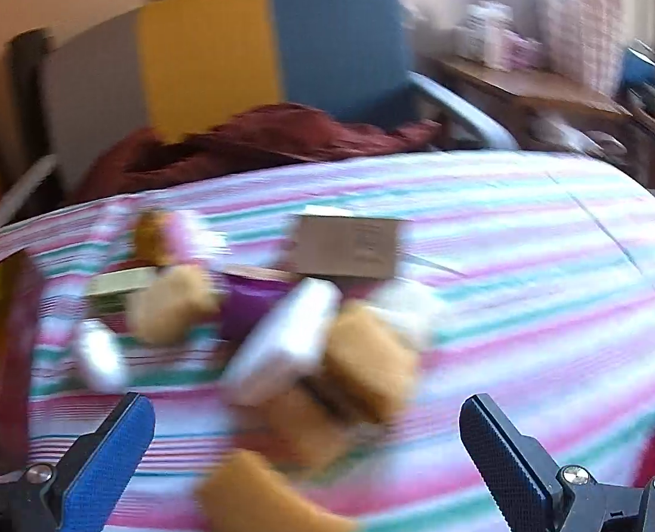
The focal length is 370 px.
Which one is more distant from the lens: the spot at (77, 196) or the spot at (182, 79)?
The spot at (182, 79)

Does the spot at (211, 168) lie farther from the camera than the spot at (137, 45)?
No

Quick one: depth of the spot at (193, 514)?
18.3 centimetres

